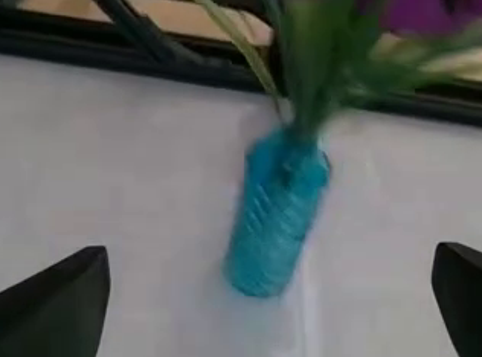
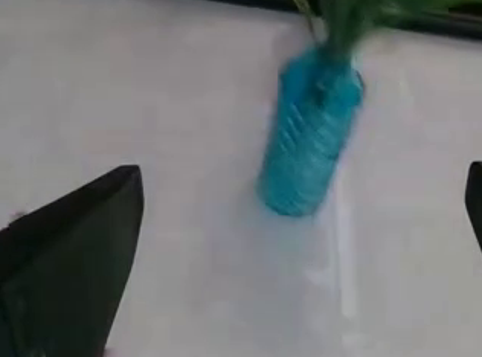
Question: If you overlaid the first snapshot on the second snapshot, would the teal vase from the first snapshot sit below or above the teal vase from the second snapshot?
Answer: below

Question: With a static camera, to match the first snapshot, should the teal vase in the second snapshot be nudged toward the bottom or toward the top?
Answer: toward the bottom

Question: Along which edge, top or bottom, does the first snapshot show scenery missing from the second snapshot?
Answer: top

